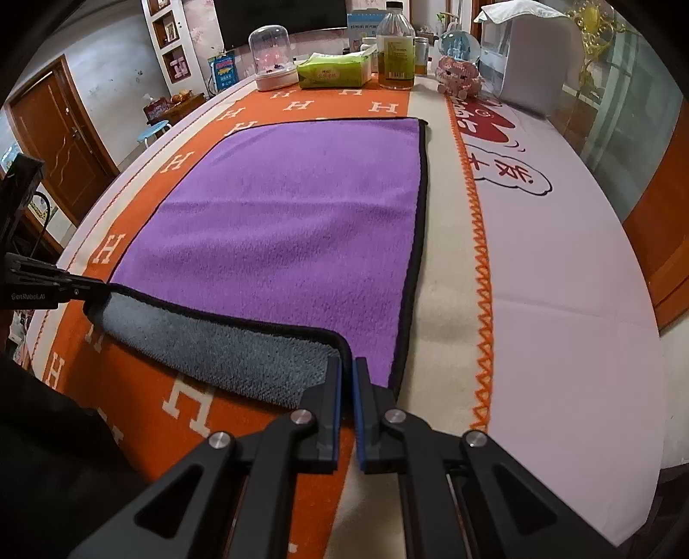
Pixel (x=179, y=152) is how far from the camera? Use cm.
33.4 centimetres.
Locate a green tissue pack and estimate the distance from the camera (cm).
(x=334, y=71), 37.5 centimetres
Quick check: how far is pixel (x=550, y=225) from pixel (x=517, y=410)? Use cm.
18.7 centimetres.
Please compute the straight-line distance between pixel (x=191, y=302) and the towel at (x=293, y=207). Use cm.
11.4 centimetres.
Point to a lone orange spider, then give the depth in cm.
The camera can't see the lone orange spider from here.
